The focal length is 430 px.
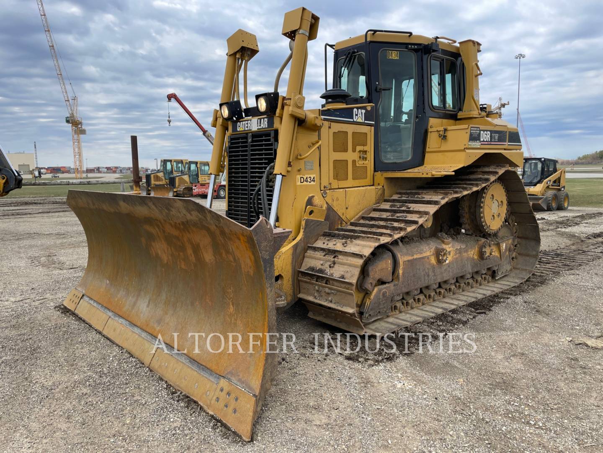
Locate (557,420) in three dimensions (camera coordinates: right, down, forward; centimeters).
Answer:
(185, 140, 308)

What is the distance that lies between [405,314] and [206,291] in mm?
2374

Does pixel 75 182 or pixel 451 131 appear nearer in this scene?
pixel 451 131

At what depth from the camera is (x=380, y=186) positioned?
18.8ft

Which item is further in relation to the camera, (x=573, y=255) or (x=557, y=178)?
(x=557, y=178)

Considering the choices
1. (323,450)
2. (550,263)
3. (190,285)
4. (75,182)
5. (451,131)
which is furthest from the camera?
(75,182)

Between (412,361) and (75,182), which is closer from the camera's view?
(412,361)

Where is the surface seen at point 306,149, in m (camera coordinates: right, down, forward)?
(0.06, -0.89, 4.94)

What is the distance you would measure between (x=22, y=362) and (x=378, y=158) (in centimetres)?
460

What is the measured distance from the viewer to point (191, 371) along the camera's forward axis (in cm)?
356

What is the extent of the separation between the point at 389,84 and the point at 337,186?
5.09ft

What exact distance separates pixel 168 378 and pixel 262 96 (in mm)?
3019

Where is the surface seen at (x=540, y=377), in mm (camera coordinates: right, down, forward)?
(2082, 1316, 3725)

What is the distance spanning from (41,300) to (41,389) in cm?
288

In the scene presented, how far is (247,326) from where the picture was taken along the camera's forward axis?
3.39 m

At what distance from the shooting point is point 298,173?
15.9 feet

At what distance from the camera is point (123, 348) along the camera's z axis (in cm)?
437

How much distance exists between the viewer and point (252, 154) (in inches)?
207

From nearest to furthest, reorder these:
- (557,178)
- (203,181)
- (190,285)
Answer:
1. (190,285)
2. (557,178)
3. (203,181)

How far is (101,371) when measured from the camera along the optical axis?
3.91 m

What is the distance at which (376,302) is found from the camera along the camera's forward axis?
457cm

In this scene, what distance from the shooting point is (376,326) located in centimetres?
456

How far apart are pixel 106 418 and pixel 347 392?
1.85 metres
